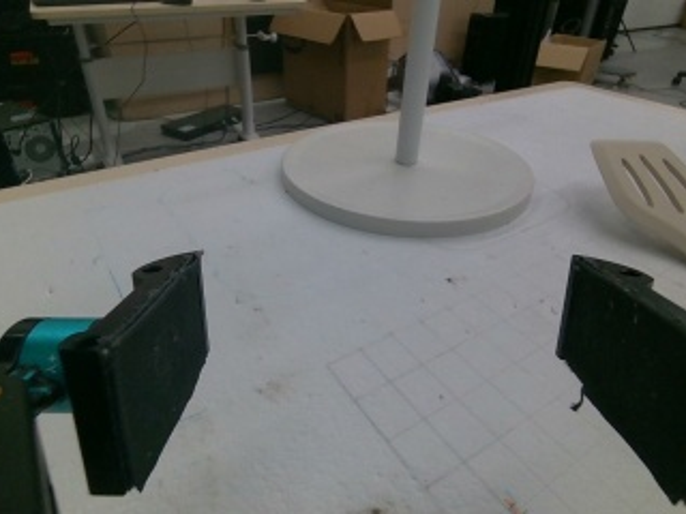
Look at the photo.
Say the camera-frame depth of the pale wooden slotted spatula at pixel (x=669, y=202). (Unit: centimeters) Maybe 32 cm.
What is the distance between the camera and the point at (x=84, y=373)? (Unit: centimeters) Estimated at 6 cm.
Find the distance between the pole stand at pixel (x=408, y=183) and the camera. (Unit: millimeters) That's 365 mm.
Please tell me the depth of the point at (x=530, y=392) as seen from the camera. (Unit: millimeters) Looks like 213 mm.
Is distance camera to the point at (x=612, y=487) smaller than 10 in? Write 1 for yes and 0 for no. 1
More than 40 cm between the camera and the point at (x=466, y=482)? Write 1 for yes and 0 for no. 0
